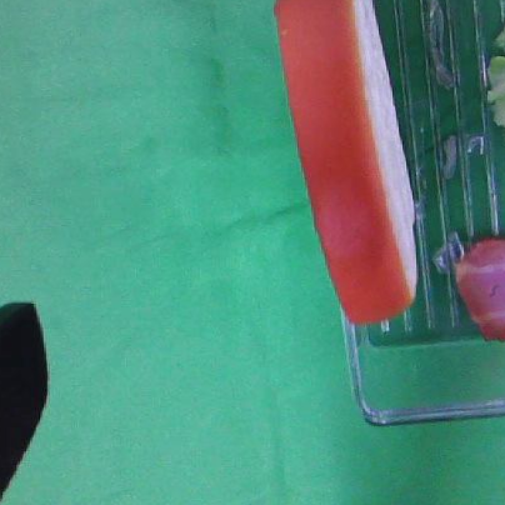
Q1. If the gripper travels 8 cm the way it's pointing, do its fingertips pass the point level with the bread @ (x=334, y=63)? Reply YES or NO.
A1. YES.

Q2. To widen the gap from the bread, which vertical direction should the gripper move in the picture?
A2. down

Q3. Please indicate whether the gripper jaws are to the right or left of the bread in the image.
A3. left

